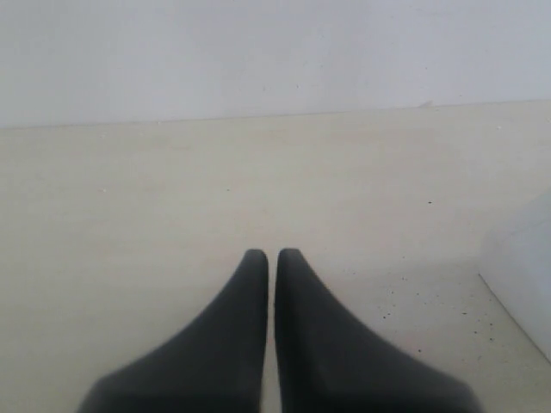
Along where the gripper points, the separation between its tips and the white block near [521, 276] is 15.8 cm.
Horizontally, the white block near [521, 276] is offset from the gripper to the right.
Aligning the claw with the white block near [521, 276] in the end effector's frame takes 17.2 cm to the right and 9.2 cm down.
